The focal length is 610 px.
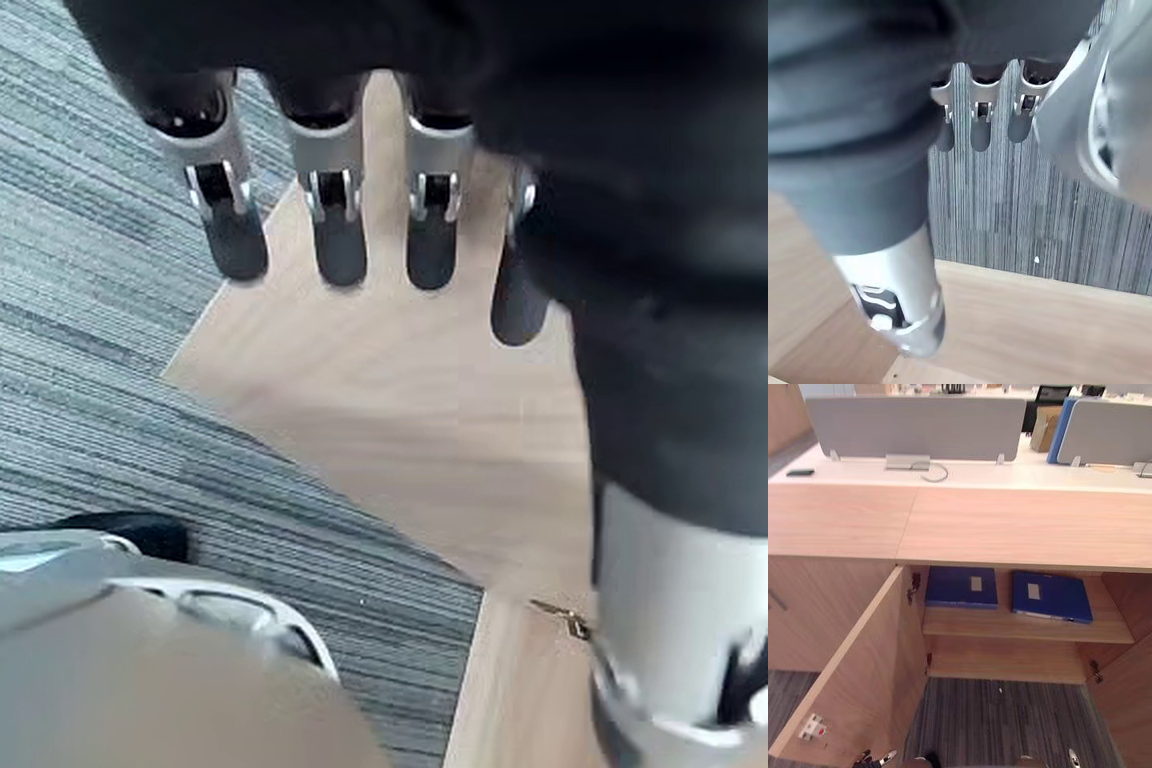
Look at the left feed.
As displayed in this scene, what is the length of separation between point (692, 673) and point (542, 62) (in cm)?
5.9

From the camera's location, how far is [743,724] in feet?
0.20

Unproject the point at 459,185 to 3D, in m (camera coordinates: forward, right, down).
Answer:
(0.136, 0.017, -0.044)

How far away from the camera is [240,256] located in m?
0.16

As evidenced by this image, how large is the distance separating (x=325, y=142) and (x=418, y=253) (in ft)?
0.13

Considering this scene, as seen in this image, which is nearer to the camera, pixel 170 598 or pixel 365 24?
pixel 365 24

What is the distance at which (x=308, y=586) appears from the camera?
0.63 meters

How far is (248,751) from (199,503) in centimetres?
46.5

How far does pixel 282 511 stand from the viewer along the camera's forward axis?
0.62m

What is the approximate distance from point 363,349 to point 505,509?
166 millimetres

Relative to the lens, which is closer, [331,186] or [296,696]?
[331,186]

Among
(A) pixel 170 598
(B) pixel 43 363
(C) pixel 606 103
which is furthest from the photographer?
(B) pixel 43 363

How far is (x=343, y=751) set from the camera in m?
0.19

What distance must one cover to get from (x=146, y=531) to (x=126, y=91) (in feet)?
1.73

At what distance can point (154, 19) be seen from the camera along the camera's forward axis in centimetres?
6.5

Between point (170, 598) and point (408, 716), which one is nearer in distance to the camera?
point (170, 598)

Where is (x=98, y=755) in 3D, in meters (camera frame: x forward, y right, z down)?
(0.118, -0.053, 0.069)

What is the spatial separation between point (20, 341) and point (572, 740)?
0.67m

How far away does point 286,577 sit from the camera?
2.032 ft

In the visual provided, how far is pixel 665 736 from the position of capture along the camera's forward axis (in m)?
0.07

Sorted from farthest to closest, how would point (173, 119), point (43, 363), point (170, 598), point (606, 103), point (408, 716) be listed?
1. point (408, 716)
2. point (43, 363)
3. point (170, 598)
4. point (173, 119)
5. point (606, 103)

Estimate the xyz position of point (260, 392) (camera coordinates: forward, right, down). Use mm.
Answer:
(352, -69, 4)

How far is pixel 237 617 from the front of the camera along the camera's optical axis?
22.1 cm
